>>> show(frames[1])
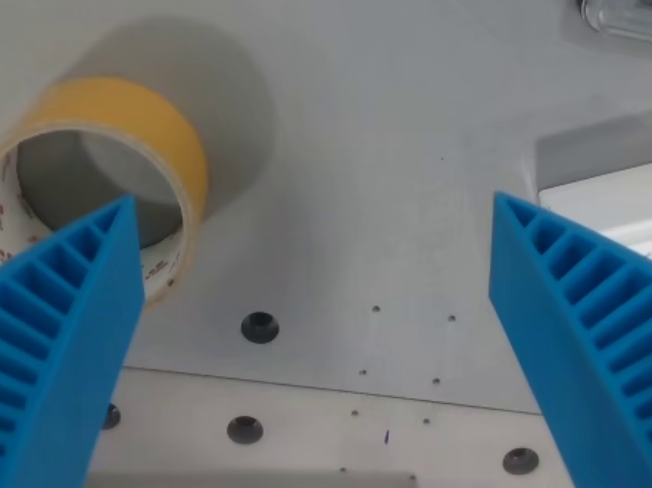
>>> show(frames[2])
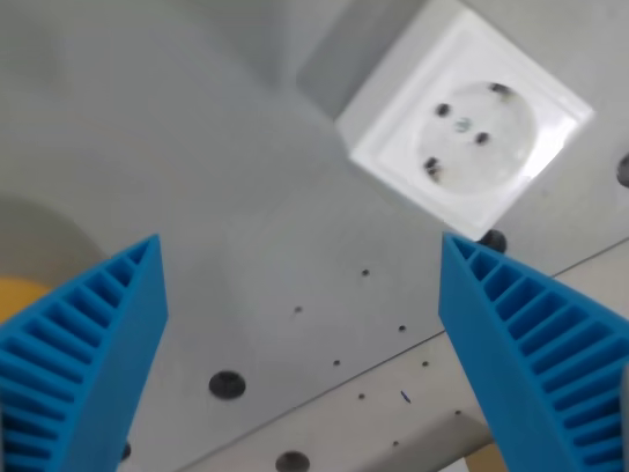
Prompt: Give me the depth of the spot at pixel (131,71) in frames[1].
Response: 35.9 centimetres

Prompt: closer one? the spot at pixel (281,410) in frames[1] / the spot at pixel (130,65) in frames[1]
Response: the spot at pixel (130,65) in frames[1]

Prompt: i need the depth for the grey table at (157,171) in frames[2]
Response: 29.4 centimetres

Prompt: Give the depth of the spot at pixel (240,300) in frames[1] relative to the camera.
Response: 41.2 centimetres

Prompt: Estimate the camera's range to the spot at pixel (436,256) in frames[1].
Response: 40.3 centimetres

